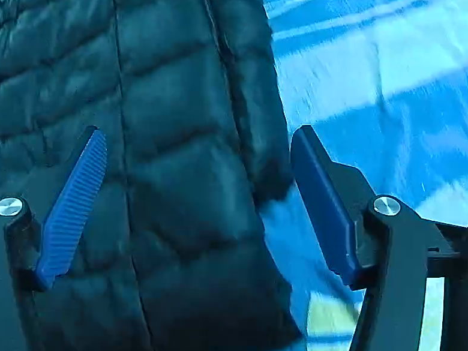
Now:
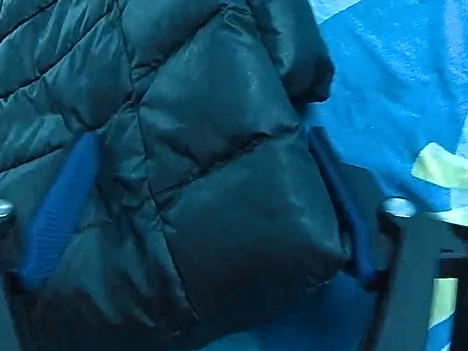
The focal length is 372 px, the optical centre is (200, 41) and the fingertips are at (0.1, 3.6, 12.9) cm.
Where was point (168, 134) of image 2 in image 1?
[153, 219]
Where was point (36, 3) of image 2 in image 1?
[41, 56]
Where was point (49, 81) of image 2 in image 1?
[47, 139]
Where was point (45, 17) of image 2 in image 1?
[48, 72]
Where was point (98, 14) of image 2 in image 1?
[101, 90]
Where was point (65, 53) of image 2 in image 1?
[66, 116]
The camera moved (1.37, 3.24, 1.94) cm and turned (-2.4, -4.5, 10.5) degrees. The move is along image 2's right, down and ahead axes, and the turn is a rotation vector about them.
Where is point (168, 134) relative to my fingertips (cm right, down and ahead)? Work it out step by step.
Same point in image 1: (153, 219)
Lens distortion: too large to triangulate
Estimated depth ≈ 10.4 cm
Right of the camera = (x − centre x) × depth ÷ focal length = (168 − 200) × 10.4 ÷ 372 = -0.9 cm
Down from the camera = (y − centre y) × depth ÷ focal length = (134 − 41) × 10.4 ÷ 372 = 2.6 cm
Offset = (right, down, depth) − fingertips = (-0.9, 2.6, 10.4) − (0.1, 3.6, 12.9) = (-1.0, -1.0, -2.5) cm
If I closed now, would that point be between the fingertips? maybe
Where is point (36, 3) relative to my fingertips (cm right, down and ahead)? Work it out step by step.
Same point in image 1: (41, 56)
Lens distortion: too large to triangulate
Estimated depth ≈ 16.6 cm
Right of the camera ≈ -7.9 cm
Down from the camera ≈ -1.8 cm
Offset = (right, down, depth) − fingertips = (-7.9, -1.8, 16.6) − (0.1, 3.6, 12.9) = (-8.0, -5.4, 3.7) cm
If I closed now, would that point be between the fingertips? no
